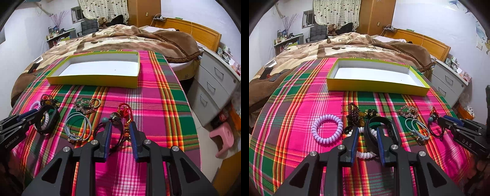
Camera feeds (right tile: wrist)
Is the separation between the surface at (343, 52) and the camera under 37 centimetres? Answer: nope
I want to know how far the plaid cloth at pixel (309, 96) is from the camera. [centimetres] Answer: 18.3 centimetres from the camera.
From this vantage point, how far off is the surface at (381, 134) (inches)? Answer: Its depth is about 4.0 inches.
